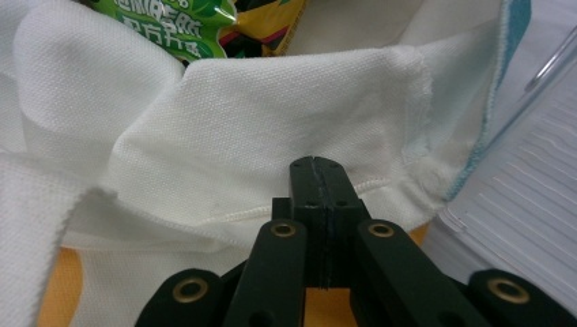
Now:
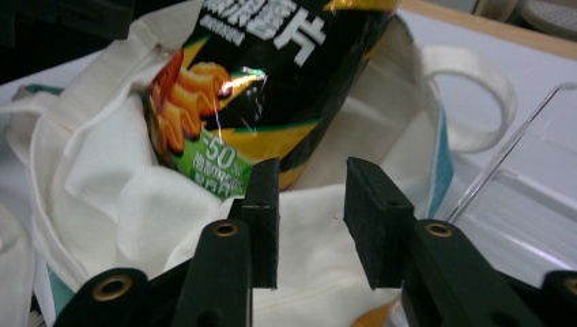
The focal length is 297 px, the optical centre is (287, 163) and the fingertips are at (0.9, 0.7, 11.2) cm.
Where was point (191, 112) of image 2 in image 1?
out of view
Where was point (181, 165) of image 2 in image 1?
[100, 6]
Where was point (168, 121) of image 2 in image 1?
out of view
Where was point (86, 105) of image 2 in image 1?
out of view
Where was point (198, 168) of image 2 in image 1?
[123, 7]
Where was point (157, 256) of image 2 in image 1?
[94, 144]
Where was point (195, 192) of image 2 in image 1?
[135, 46]
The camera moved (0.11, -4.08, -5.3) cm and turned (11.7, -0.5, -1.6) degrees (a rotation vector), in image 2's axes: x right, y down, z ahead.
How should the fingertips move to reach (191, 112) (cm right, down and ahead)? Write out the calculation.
Match in image 1: out of view, so can't triangulate
Estimated depth ~ 16.7 cm
Right of the camera = (x - centre x) * depth / focal length = (191 - 287) * 16.7 / 297 = -5.4 cm
Down from the camera = (y - centre y) * depth / focal length = (112 - 163) * 16.7 / 297 = -2.9 cm
From the fingertips = (right, down, depth) - fingertips = (-5.4, -2.9, 16.7) - (0.9, 0.7, 11.2) = (-6.3, -3.6, 5.5) cm
If I closed now, would that point be between the fingertips? no
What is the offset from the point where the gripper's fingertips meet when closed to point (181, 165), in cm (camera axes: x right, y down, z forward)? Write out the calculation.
Match in image 1: (100, 6)
Lens distortion: small
Corrected for the turn = (100, 6) rotated by (-11.7, 0.5, 1.6) degrees = (122, 73)
Parallax in y = 73 - 165 = -92 px
Pixels from centre = 73 - 163 = -90 px
Depth = (focal length * move down - pixels from centre * move ahead) / parallax = (297 * (-4.08) - (-90) * (-5.3)) / (-92) = (-1211.76 - 477) / (-92) = -1688.76 / (-92) = 18.4 cm
Right of the camera = (x - centre x) * depth / focal length = (181 - 287) * 18.4 / 297 = -6.6 cm
Down from the camera = (y - centre y) * depth / focal length = (165 - 163) * 18.4 / 297 = 0.1 cm
From the fingertips = (right, down, depth) - fingertips = (-6.6, 0.1, 18.4) - (0.9, 0.7, 11.2) = (-7.5, -0.6, 7.2) cm
If I closed now, would that point be between the fingertips? no
